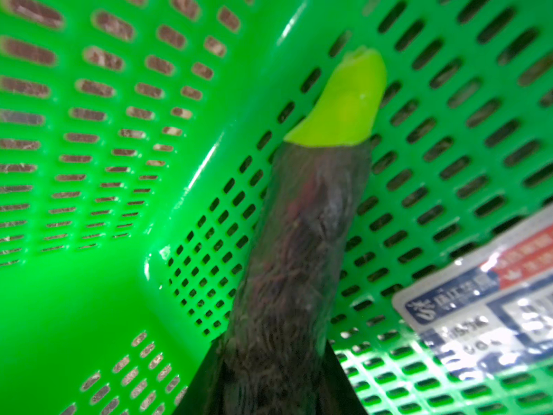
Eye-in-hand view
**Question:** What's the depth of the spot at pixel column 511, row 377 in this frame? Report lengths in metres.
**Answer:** The depth is 0.074 metres.

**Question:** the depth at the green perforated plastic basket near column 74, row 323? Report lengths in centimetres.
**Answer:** 10.0 centimetres.

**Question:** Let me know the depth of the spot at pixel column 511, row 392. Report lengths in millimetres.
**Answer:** 76 millimetres from the camera.

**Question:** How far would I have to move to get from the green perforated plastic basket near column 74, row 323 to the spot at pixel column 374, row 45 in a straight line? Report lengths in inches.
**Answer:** About 6.1 inches.

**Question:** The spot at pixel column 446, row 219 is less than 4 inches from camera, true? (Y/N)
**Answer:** Y

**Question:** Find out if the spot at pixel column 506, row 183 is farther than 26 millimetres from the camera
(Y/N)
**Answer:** Y

